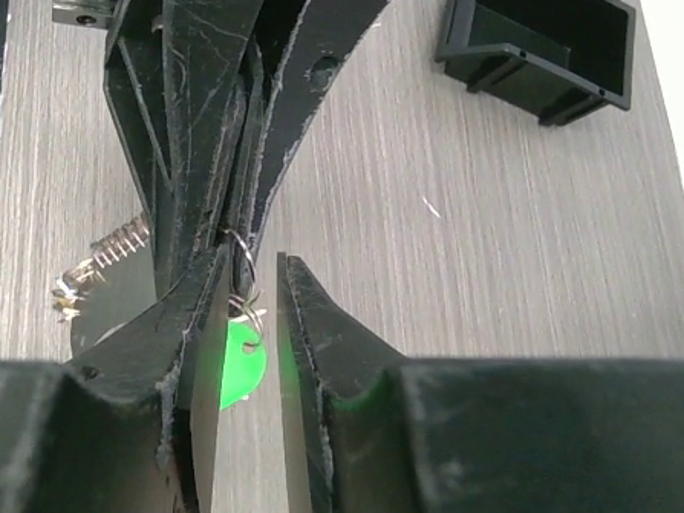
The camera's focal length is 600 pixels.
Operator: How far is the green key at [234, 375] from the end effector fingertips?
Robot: roughly 35 mm
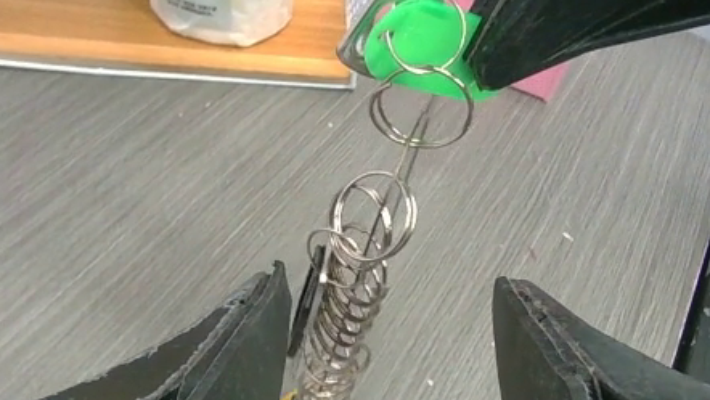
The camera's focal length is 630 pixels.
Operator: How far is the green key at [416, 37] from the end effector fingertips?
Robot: roughly 59 mm
